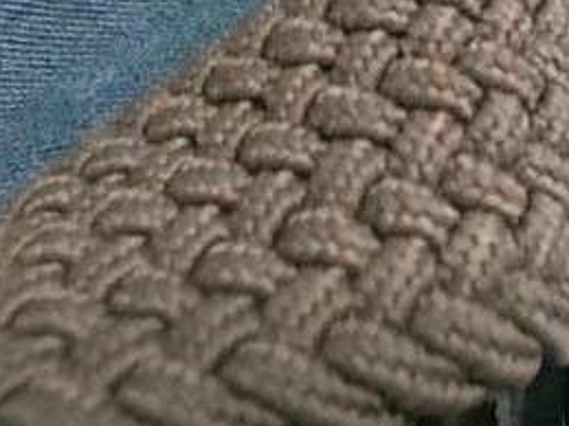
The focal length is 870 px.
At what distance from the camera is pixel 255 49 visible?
0.207 feet

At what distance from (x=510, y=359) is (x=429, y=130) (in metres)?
0.016

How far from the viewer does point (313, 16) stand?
6.3cm

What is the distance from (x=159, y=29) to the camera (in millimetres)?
104

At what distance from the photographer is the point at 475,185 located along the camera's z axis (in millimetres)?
56

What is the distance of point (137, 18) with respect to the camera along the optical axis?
10.4cm

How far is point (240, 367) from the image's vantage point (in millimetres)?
54

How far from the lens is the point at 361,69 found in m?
0.060

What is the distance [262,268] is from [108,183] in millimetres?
14

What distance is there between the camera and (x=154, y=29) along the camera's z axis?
0.104 m

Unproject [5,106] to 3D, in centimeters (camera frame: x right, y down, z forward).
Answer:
(-3.0, -1.2, 10.1)

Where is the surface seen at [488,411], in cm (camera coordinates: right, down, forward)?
(1.4, 1.3, 6.0)

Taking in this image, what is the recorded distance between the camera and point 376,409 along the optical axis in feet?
0.180

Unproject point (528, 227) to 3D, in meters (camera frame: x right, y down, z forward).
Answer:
(0.016, 0.001, 0.056)
